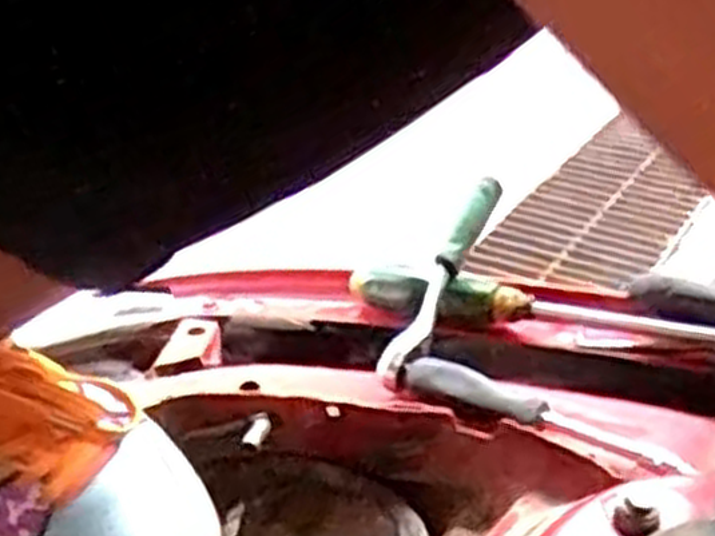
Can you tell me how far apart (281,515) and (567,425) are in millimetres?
185

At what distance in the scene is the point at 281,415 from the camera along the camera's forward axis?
0.61m

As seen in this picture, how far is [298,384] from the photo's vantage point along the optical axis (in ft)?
2.10

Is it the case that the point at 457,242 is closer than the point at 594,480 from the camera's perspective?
No

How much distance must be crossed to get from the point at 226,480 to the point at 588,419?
0.732ft

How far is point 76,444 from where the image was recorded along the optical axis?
526mm

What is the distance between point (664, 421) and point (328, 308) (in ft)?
0.78

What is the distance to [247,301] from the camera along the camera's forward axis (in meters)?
0.73

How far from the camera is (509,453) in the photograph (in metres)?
0.56

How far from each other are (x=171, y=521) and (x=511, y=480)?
7.04 inches

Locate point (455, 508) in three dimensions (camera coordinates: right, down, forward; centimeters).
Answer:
(5.3, 13.0, 56.9)

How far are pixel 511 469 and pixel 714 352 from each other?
12.9 centimetres

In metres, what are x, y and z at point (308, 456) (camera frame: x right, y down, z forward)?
(-0.029, 0.109, 0.607)

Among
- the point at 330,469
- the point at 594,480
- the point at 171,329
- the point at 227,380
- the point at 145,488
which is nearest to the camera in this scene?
the point at 594,480

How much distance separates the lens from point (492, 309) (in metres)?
0.63

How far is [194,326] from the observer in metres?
0.72

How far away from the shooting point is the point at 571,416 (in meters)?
0.56

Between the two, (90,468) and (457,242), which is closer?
(90,468)

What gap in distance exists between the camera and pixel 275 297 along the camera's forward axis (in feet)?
2.37

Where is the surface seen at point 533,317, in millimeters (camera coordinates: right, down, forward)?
(104, 29, 624)

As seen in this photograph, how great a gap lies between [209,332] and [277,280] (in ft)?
0.19

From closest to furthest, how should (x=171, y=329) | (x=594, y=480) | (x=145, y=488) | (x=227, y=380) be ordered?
(x=594, y=480), (x=145, y=488), (x=227, y=380), (x=171, y=329)

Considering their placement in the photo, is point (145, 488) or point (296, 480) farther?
point (296, 480)
